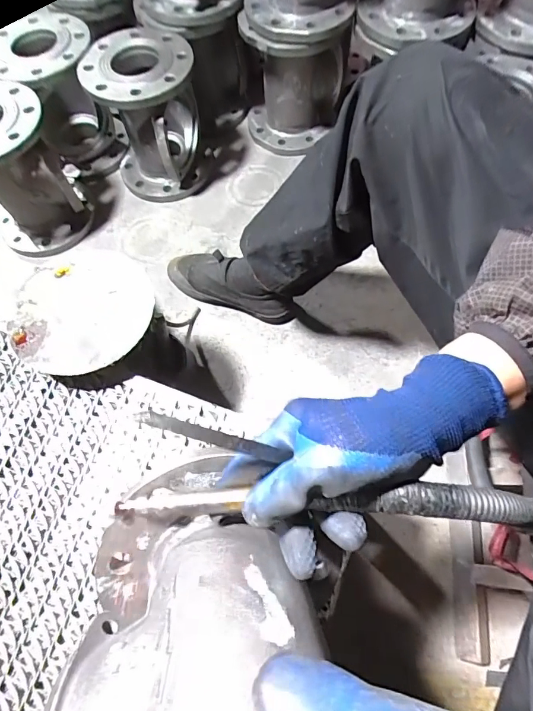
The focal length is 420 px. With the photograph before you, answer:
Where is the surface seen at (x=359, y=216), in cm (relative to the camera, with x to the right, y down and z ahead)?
(9.8, -14.5, 44.0)

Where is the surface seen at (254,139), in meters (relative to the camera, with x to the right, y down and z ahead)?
(-0.026, -0.491, 0.957)

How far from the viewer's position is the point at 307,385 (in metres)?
0.71

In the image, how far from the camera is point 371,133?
373 mm

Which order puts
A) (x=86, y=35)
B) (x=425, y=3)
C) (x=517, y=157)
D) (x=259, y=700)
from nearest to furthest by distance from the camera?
(x=259, y=700), (x=517, y=157), (x=425, y=3), (x=86, y=35)

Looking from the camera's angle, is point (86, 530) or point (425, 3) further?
point (425, 3)

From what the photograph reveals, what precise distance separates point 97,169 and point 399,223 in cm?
73.2

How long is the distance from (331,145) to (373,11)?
48.8 centimetres

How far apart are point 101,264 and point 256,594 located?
420mm

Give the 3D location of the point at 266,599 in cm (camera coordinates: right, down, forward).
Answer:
(0.0, 13.9, 24.0)

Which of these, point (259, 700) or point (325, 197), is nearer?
point (259, 700)

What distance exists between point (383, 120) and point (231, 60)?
2.169ft

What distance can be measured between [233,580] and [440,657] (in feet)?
1.50

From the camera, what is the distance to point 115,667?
0.23 meters

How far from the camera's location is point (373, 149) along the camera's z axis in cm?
37.6

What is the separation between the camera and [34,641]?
0.39 meters

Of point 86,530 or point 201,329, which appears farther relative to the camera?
point 201,329

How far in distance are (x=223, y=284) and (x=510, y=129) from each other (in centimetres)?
46.5

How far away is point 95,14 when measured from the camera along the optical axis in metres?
0.75

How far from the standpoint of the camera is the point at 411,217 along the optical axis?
1.281ft

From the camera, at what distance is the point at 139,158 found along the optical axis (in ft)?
2.86

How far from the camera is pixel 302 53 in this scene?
2.423ft

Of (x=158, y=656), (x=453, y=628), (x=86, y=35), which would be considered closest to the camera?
(x=158, y=656)
